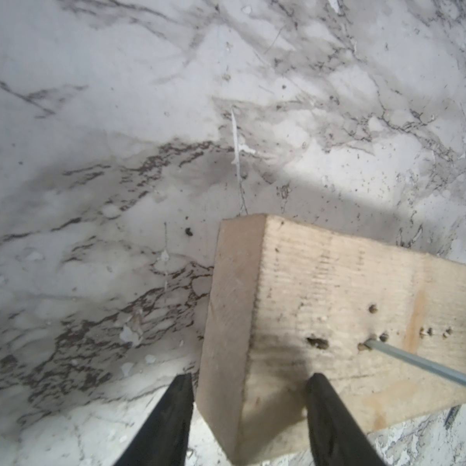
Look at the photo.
For the fingers to point straight at the wood block at column 310, row 288, how much horizontal and vertical travel is needed? [centimeters] A rough figure will do.
Answer:
Right by 2 cm, then up by 3 cm.
